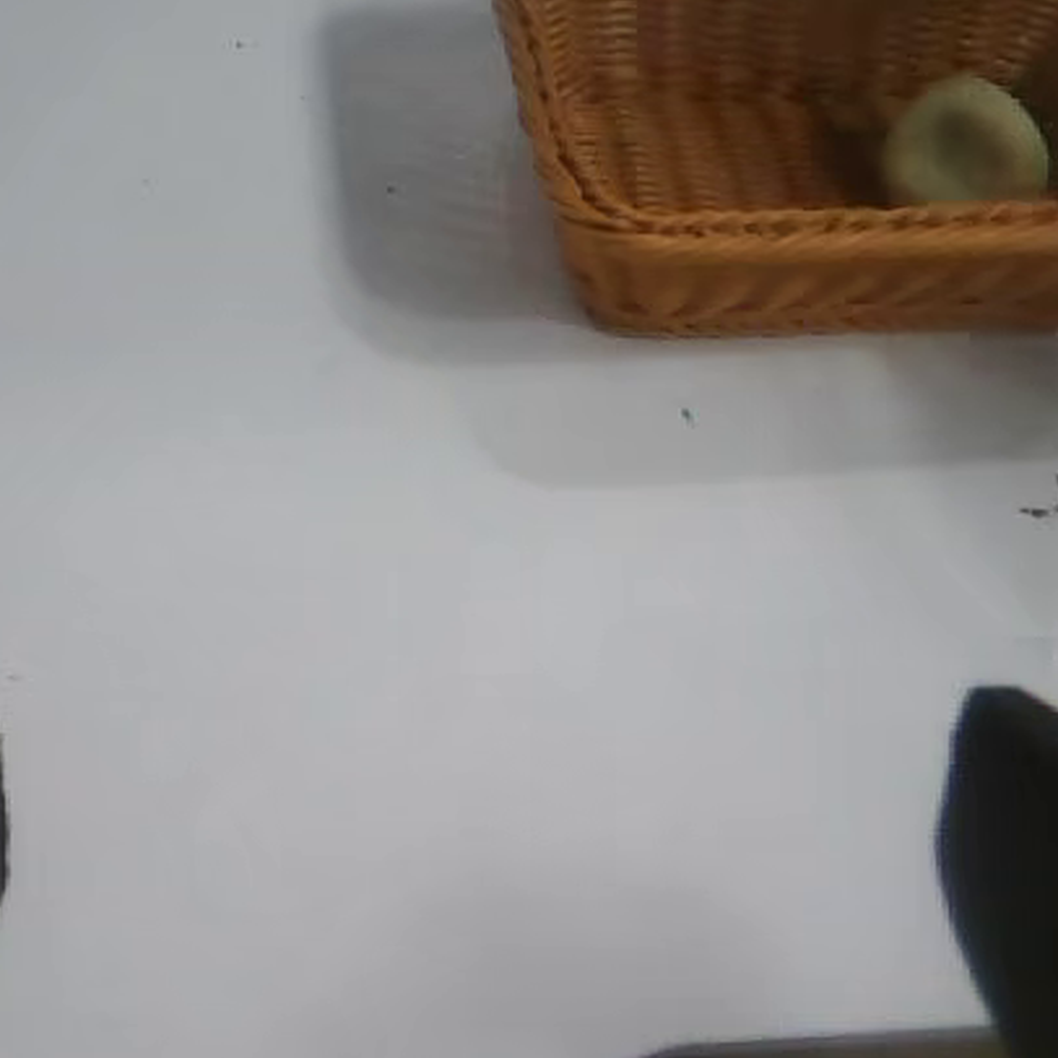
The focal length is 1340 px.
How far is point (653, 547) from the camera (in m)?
0.397
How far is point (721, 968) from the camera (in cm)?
32.7
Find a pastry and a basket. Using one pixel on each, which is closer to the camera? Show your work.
Pastry: pixel (965, 141), depth: about 46.6 cm
Basket: pixel (783, 230), depth: about 37.6 cm
Comparison: 37.6 < 46.6
Closer to the camera: basket
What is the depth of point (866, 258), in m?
0.394
